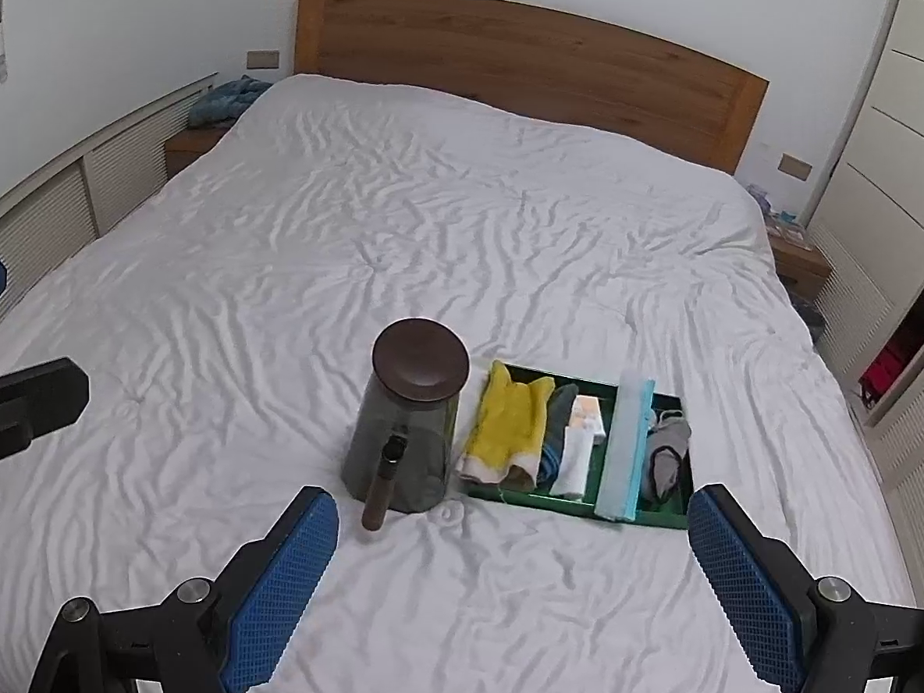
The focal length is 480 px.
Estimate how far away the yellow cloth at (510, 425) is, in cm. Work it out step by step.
True span ≈ 8.9 cm
Opposite edges: (475, 418), (545, 433)
Span in the image = √((545 − 475)² + (433 − 418)²) = 72 px
Depth = focal length × true span ÷ span in the image = 480 × 8.9 ÷ 72 = 59.3 cm
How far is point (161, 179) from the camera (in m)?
1.50
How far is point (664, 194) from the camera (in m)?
1.28
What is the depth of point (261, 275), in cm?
77.3
